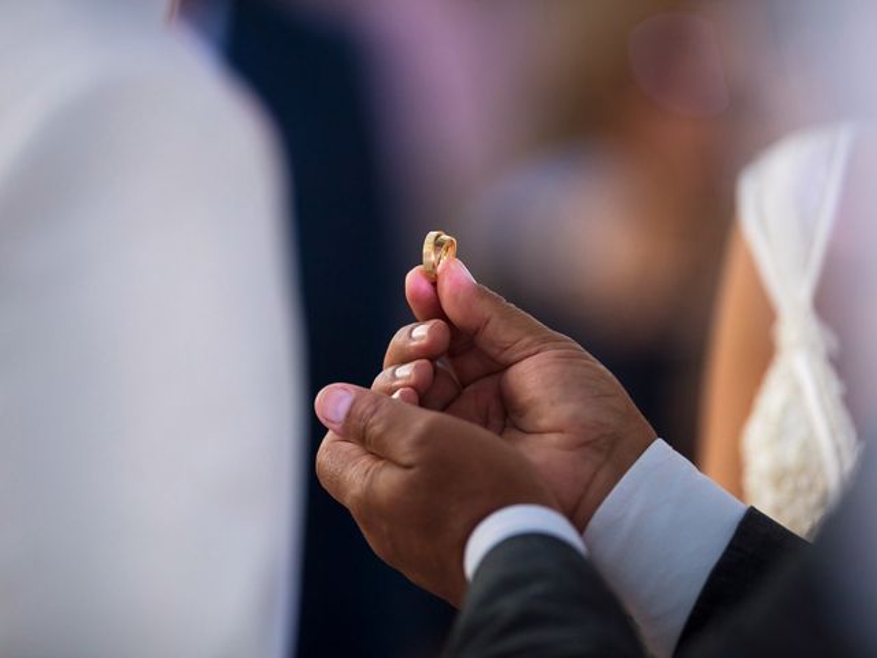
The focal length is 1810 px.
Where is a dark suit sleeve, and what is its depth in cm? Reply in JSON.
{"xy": [742, 570], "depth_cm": 100.7}
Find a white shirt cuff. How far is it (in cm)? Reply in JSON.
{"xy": [517, 528], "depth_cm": 87.5}
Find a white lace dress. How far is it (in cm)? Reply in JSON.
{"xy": [805, 344], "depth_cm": 137.5}
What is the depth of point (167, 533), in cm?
105.2
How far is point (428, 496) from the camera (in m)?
0.923
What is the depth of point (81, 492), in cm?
104.4
